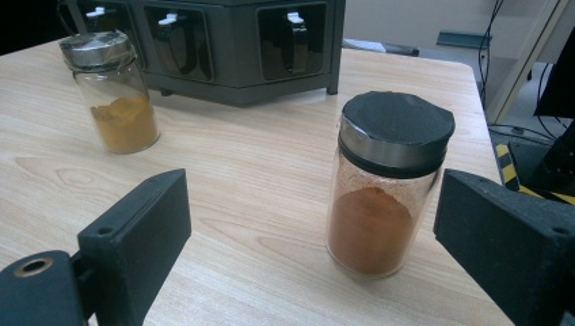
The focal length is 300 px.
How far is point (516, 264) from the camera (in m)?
0.068
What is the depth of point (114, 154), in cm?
34.0
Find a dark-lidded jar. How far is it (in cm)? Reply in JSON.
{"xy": [396, 129], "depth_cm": 15.4}
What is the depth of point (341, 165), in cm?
17.9
